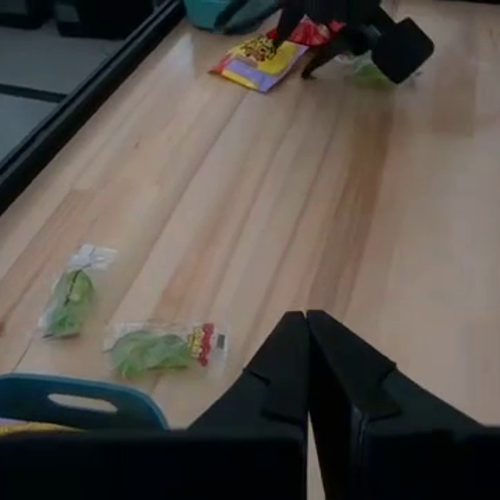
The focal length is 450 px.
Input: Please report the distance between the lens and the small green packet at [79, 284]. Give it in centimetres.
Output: 29
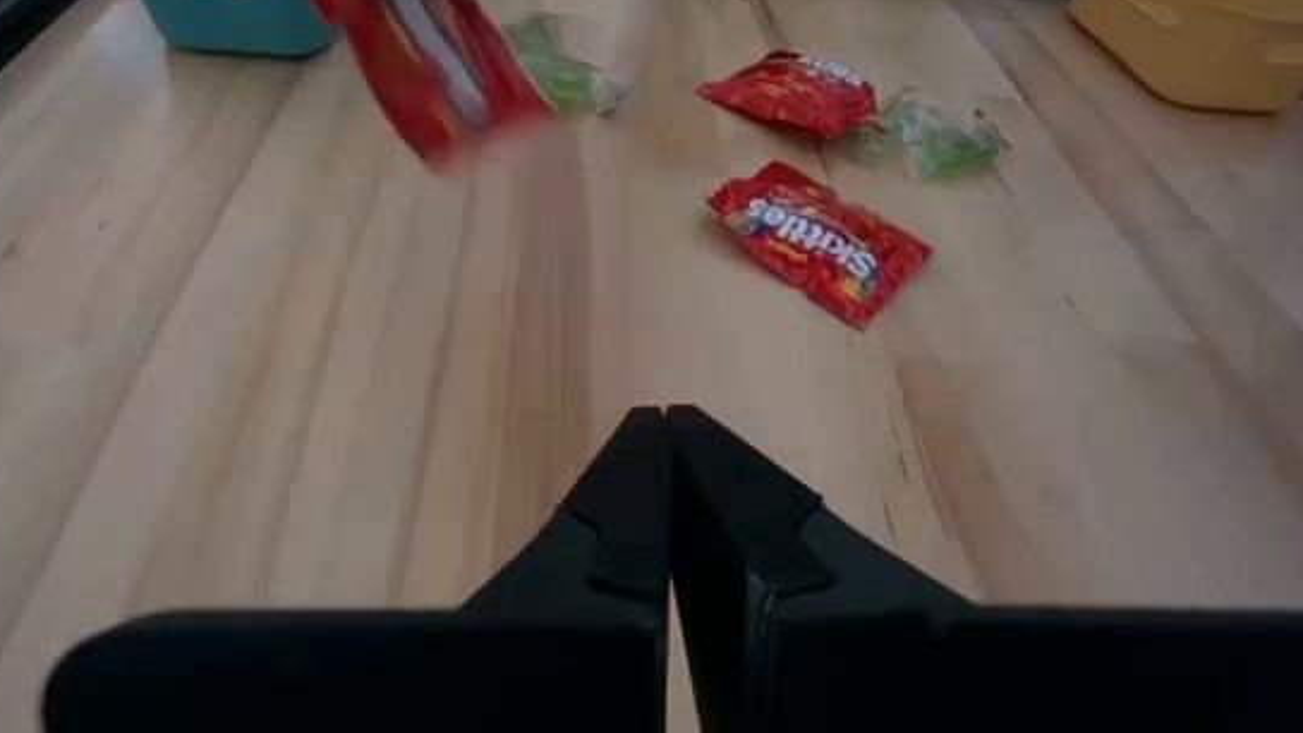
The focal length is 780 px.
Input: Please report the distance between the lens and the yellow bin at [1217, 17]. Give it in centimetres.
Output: 41
